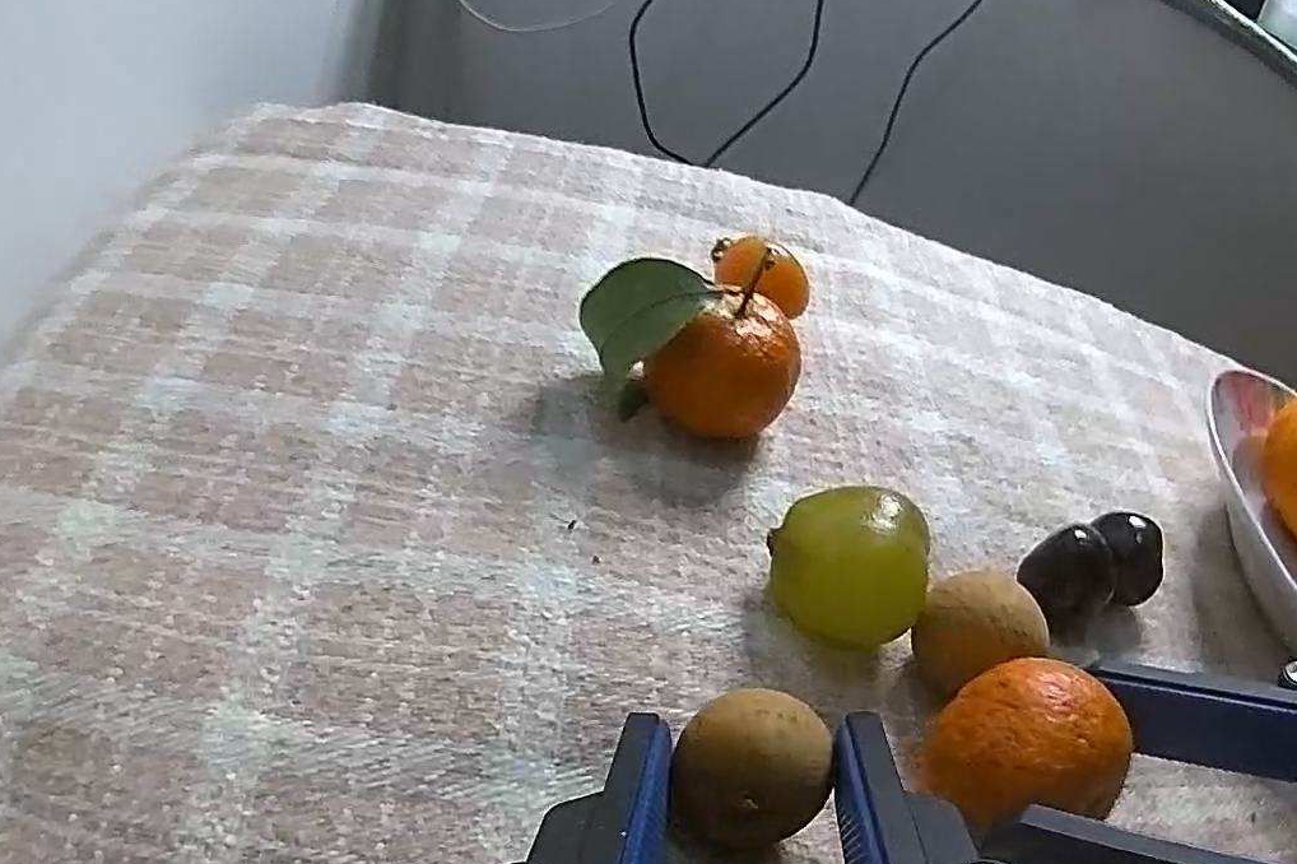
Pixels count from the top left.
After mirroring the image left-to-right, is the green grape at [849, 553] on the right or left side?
left
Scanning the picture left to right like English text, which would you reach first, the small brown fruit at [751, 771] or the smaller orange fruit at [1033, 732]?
the small brown fruit
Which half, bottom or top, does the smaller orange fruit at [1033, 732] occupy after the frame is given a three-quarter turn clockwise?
top
